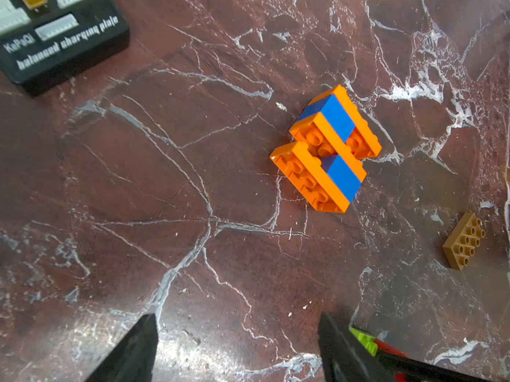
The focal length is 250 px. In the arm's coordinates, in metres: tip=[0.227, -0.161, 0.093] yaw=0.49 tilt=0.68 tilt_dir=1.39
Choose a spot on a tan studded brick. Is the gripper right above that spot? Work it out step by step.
Tan studded brick: pixel (463, 240)
Spot straight below the gripper: (183, 268)
Error right in the image ≈ 0.320 m
Error up in the image ≈ -0.004 m
Image right, in the arm's axes = (cos(yaw), sin(yaw)) = (cos(0.49), sin(0.49)) = (0.882, 0.471)
Image up, in the arm's axes = (-sin(yaw), cos(yaw)) = (-0.471, 0.882)
Move = error right × image right + error up × image up = 0.320 × (0.882, 0.471) + (-0.004) × (-0.471, 0.882) = (0.284, 0.147) m
Goal = tip + move = (0.227, -0.161) + (0.284, 0.147) = (0.511, -0.014) m
Distance to move = √(0.284² + 0.147²) = 0.320 m
Lined up (within 0.02 m)? 0.320 ≥ 0.02, so no
